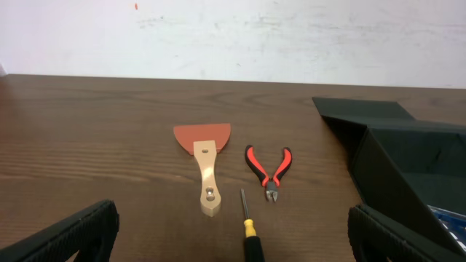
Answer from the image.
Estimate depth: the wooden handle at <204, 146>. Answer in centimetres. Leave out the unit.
36.6

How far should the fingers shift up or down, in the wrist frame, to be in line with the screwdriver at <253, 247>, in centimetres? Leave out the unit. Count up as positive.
-13.9

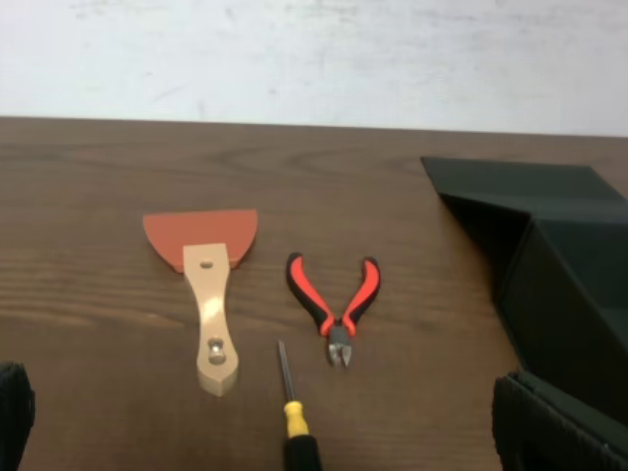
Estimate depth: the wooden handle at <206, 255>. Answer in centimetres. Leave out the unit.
36.6

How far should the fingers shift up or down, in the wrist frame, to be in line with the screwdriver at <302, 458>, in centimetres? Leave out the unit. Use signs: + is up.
-13.9

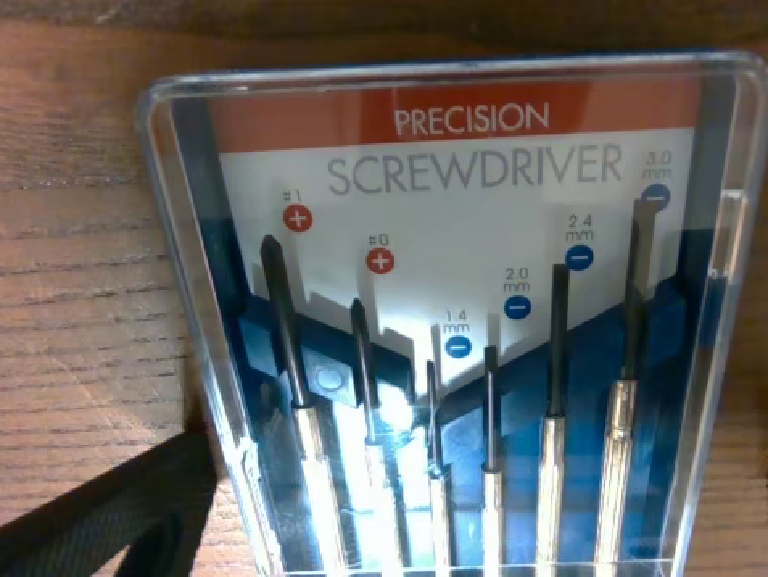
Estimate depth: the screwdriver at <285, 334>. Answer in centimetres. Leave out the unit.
8.1

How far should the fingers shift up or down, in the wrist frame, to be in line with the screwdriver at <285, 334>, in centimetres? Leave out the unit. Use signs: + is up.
3.0

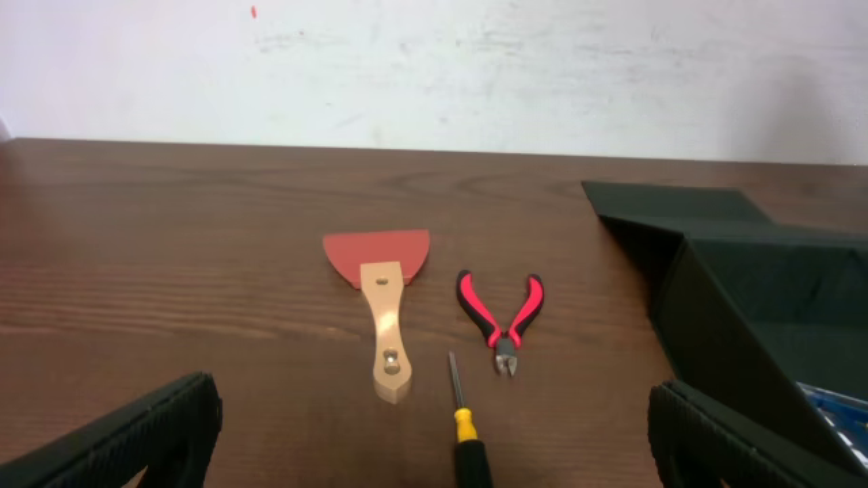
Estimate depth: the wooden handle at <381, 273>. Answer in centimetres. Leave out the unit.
36.6

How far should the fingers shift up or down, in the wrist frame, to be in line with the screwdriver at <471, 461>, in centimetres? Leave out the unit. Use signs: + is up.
-13.9

